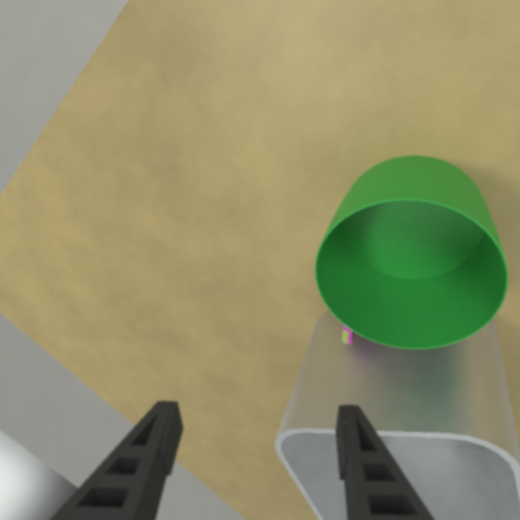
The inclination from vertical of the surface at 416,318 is 2°.
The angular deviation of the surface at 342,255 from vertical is 4°.
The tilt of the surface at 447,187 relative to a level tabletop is 88°.
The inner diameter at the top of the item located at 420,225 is 4.1 inches.
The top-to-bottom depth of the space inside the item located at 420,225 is 2.8 inches.
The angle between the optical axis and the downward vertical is 41°.
